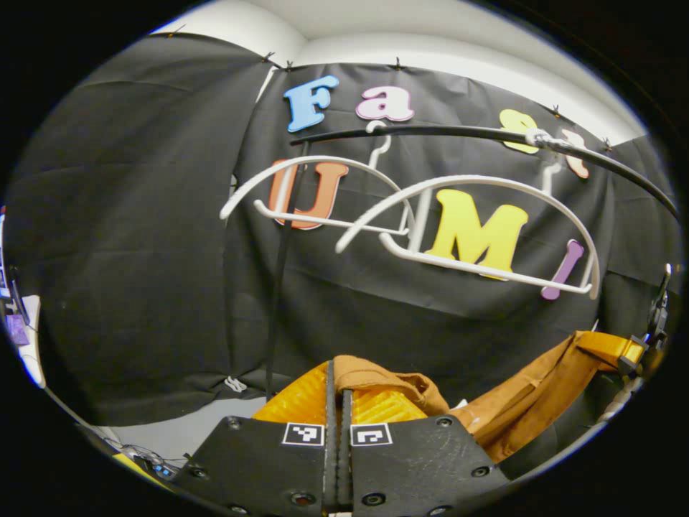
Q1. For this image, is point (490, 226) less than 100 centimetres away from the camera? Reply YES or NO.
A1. YES

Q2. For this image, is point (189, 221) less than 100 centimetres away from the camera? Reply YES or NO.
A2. YES

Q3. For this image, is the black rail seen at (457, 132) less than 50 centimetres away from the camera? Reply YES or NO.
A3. YES

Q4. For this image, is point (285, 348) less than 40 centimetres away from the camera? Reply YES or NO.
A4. NO

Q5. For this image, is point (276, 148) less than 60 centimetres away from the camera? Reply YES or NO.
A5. NO

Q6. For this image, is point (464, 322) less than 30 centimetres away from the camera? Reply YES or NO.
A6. NO

